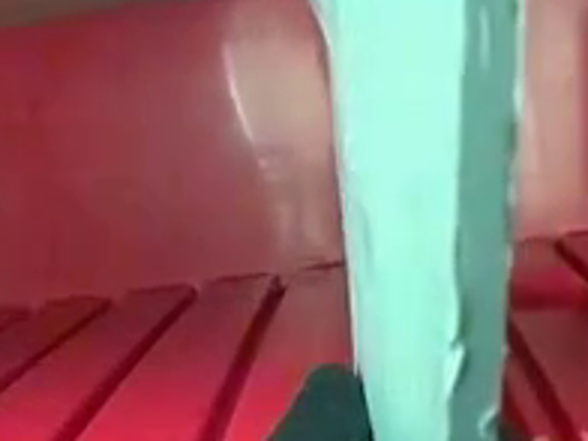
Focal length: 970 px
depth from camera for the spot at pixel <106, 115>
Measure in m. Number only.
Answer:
0.279
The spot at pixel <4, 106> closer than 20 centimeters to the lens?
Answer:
no
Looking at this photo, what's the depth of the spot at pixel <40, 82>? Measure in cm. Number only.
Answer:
27.9
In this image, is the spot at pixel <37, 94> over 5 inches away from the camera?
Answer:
yes
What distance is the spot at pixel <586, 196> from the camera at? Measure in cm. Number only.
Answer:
26.6
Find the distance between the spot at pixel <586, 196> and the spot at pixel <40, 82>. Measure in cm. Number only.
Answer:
15.7
